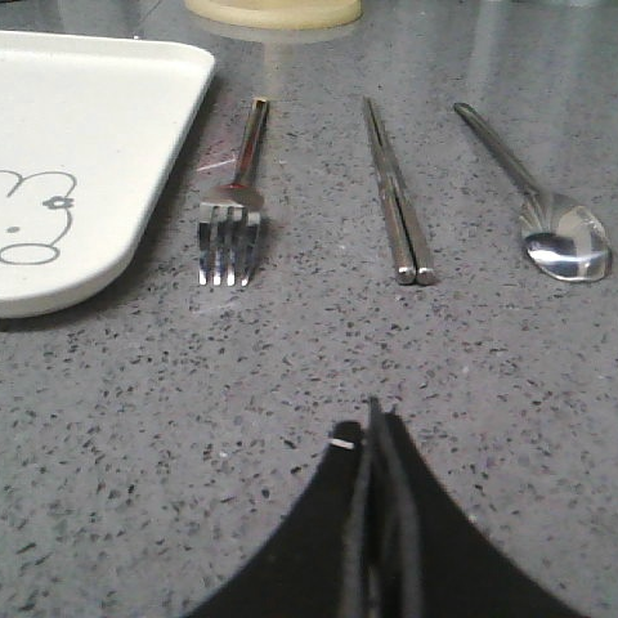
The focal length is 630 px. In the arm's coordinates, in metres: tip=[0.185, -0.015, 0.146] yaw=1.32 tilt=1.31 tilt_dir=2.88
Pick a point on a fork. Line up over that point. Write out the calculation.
Fork: at (231, 206)
Spot straight below the gripper: (372, 589)
Error right in the image ≈ -0.052 m
Error up in the image ≈ 0.138 m
Image right, in the arm's axes = (cos(yaw), sin(yaw)) = (cos(1.32), sin(1.32)) = (0.248, 0.969)
Image up, in the arm's axes = (-sin(yaw), cos(yaw)) = (-0.969, 0.248)
Move = error right × image right + error up × image up = -0.052 × (0.248, 0.969) + 0.138 × (-0.969, 0.248) = (-0.147, -0.016) m
Target = tip + move = (0.185, -0.015) + (-0.147, -0.016) = (0.038, -0.031) m
Length of the move = √((-0.147)² + (-0.016)²) = 0.148 m
Lined up to begin with (within 0.02 m)? 0.148 ≥ 0.02, so no
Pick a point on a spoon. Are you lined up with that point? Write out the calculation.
Spoon: at (565, 243)
Spot straight below the gripper: (372, 589)
Error right in the image ≈ 0.078 m
Error up in the image ≈ 0.137 m
Image right, in the arm's axes = (cos(yaw), sin(yaw)) = (cos(1.32), sin(1.32)) = (0.248, 0.969)
Image up, in the arm's axes = (-sin(yaw), cos(yaw)) = (-0.969, 0.248)
Move = error right × image right + error up × image up = 0.078 × (0.248, 0.969) + 0.137 × (-0.969, 0.248) = (-0.113, 0.110) m
Target = tip + move = (0.185, -0.015) + (-0.113, 0.110) = (0.072, 0.095) m
Length of the move = √((-0.113)² + 0.110²) = 0.158 m
Lined up (within 0.02 m)? 0.158 ≥ 0.02, so no
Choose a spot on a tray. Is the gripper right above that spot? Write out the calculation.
Tray: at (71, 125)
Spot straight below the gripper: (372, 589)
Error right in the image ≈ -0.147 m
Error up in the image ≈ 0.232 m
Image right, in the arm's axes = (cos(yaw), sin(yaw)) = (cos(1.32), sin(1.32)) = (0.248, 0.969)
Image up, in the arm's axes = (-sin(yaw), cos(yaw)) = (-0.969, 0.248)
Move = error right × image right + error up × image up = -0.147 × (0.248, 0.969) + 0.232 × (-0.969, 0.248) = (-0.261, -0.085) m
Target = tip + move = (0.185, -0.015) + (-0.261, -0.085) = (-0.076, -0.100) m
Length of the move = √((-0.261)² + (-0.085)²) = 0.274 m
Lined up (within 0.02 m)? 0.274 ≥ 0.02, so no
